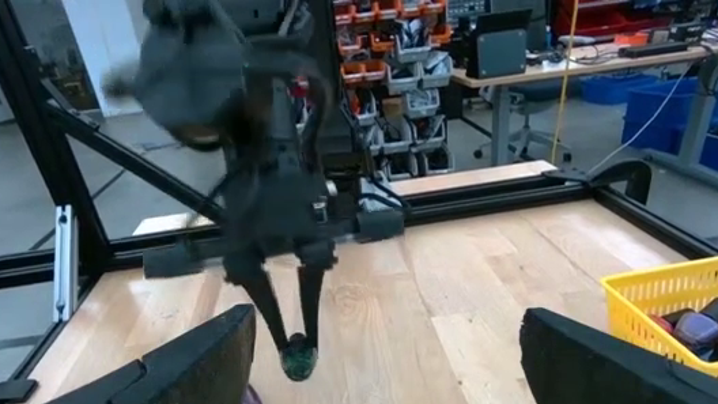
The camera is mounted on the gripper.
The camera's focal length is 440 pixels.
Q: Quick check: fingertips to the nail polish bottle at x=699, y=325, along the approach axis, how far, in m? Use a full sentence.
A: Moving straight along its axis, the tool tip reaches the level of the nail polish bottle at x=699, y=325 after 0.204 metres.
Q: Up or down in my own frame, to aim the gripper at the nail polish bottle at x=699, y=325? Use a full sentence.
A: In the gripper's frame, pointing straight at the nail polish bottle at x=699, y=325 requires the gripper to move down.
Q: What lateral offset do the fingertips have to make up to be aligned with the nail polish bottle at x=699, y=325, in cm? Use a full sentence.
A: Relative to the jaws, the side-to-side position of the nail polish bottle at x=699, y=325 is 27.4 centimetres to the right.
